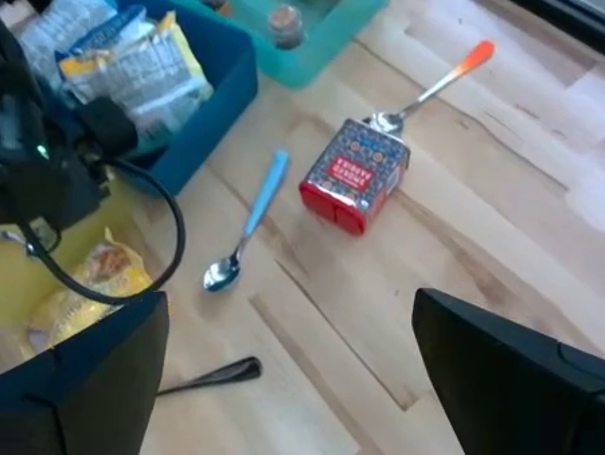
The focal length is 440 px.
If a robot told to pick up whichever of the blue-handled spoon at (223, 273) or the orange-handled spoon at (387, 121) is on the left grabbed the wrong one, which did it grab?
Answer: The orange-handled spoon.
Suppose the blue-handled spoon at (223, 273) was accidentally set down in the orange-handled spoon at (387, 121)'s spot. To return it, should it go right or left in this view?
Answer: Left.
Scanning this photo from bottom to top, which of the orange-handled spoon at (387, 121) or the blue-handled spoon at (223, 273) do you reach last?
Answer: The orange-handled spoon.
